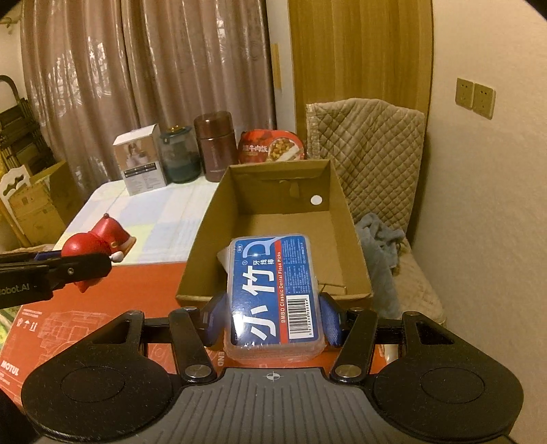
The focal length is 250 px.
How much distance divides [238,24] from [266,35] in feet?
0.64

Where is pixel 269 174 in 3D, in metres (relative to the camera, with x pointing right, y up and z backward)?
(-0.005, 0.128, -0.520)

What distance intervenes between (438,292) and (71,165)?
8.098ft

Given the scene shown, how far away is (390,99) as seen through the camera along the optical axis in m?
0.71

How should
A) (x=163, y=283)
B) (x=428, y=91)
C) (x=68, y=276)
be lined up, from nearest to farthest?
(x=68, y=276) → (x=163, y=283) → (x=428, y=91)

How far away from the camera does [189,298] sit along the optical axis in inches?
9.91

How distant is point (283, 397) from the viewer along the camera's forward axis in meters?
0.05

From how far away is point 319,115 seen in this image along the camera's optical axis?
0.69 metres

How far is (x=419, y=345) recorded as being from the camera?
0.06 m

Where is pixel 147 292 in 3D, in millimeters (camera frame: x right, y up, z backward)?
(-238, -106, -440)

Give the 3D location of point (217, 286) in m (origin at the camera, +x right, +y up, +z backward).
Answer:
(-0.086, -0.079, -0.397)

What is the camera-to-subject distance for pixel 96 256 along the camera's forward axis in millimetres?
156

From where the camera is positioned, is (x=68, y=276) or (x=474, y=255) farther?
(x=474, y=255)

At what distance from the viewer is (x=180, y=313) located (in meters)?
0.09

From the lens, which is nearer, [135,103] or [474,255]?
[474,255]

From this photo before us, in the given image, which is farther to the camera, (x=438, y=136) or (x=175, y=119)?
(x=175, y=119)

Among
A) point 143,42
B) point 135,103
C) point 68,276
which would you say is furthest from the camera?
point 135,103

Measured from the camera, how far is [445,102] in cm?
62.8

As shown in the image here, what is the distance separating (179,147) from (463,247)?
95.1 centimetres

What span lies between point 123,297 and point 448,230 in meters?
0.98

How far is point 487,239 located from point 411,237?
47.2 centimetres

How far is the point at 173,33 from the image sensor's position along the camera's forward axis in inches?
43.59

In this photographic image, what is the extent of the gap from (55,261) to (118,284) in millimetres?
396
